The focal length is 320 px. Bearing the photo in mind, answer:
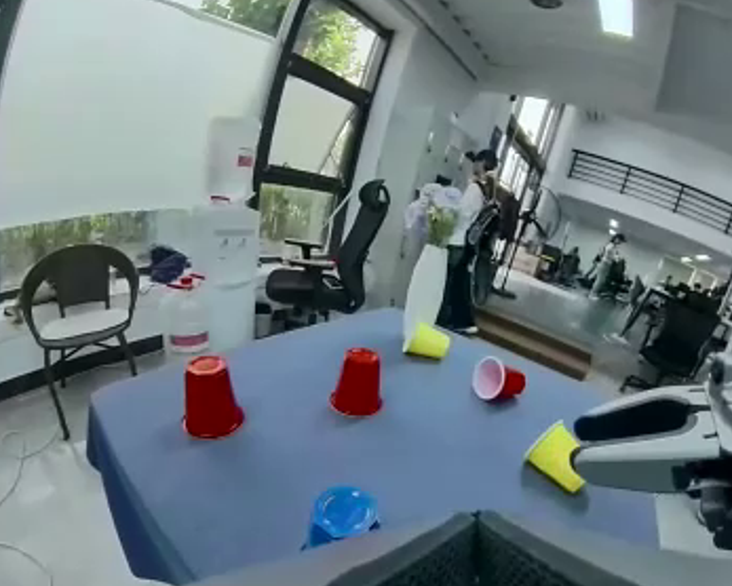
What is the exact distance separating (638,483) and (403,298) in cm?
292.7

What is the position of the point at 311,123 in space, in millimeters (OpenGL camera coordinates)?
(-509, 1420, -2717)

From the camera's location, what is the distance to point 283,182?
271.1 centimetres

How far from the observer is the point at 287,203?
2907 millimetres

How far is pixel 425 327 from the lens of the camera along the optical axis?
62.2 cm

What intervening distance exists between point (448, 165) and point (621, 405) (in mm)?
3016

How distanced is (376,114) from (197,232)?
192.3cm

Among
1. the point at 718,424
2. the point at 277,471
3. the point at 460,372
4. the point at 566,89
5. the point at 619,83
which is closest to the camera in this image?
the point at 718,424

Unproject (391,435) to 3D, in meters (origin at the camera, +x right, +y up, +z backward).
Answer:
(0.026, -0.184, -0.391)

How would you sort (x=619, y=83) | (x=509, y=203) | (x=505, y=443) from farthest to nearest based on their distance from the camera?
(x=509, y=203)
(x=619, y=83)
(x=505, y=443)

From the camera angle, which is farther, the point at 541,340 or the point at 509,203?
the point at 509,203

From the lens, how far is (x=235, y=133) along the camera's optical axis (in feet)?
5.689

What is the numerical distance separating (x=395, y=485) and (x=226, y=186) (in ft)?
6.153

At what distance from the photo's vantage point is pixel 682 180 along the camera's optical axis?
4.146 meters

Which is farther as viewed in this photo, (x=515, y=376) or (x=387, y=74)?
(x=387, y=74)

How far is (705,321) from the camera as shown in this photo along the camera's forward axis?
1778mm

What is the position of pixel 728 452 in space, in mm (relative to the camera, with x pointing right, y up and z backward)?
(187, -78, -81)

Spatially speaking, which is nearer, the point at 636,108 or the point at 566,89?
the point at 636,108

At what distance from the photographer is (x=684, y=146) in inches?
159.13

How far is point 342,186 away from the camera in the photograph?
311.3 cm

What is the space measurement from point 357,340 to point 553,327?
3.029 m

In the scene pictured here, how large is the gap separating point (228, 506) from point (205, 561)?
5.9 cm

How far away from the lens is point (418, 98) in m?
2.932
